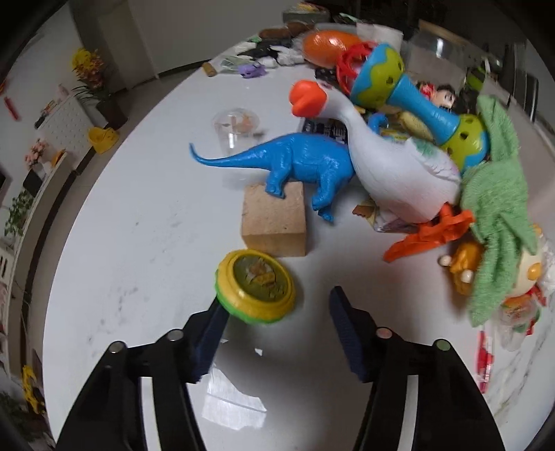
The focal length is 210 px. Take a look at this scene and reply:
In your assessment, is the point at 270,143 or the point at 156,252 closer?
the point at 270,143

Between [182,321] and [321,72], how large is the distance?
346 millimetres

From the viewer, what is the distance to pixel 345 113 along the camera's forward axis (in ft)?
0.351

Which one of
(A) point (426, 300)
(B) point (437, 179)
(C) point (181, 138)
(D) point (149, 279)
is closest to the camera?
(B) point (437, 179)

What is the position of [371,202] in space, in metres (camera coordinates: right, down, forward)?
(0.070, -0.029, 0.150)

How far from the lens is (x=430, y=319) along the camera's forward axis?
112mm

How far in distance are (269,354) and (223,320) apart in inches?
1.63

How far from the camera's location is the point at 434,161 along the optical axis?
8.9cm

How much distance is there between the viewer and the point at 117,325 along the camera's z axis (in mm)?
126

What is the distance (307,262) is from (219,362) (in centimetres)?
8.7

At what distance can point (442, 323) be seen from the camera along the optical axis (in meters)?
0.109

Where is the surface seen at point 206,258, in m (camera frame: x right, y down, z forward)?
(-0.052, 0.013, 0.145)

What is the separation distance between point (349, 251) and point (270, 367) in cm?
9.1

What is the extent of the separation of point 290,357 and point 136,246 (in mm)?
152

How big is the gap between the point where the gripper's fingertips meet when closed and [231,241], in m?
0.053

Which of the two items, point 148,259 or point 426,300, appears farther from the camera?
point 148,259

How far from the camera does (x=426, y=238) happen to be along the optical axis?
0.363 ft

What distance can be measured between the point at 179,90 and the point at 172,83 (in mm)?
2837

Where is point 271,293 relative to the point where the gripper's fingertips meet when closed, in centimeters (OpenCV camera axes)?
(-0.5, -1.1, -2.9)

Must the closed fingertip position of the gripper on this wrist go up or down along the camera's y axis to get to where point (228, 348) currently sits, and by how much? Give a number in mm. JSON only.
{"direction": "down", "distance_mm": 31}

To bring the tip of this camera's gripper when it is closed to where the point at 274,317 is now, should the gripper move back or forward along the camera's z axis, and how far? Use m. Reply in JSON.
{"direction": "back", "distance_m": 0.034}

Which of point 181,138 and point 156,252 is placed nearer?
point 156,252

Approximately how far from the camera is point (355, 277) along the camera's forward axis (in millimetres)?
131

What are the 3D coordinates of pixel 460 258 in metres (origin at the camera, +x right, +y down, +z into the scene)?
(0.119, 0.011, 0.102)

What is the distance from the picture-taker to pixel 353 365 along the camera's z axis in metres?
0.072

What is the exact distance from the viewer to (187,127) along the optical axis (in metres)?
0.222

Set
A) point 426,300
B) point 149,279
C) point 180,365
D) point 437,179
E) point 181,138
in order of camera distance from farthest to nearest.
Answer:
point 181,138 > point 149,279 > point 426,300 > point 437,179 > point 180,365
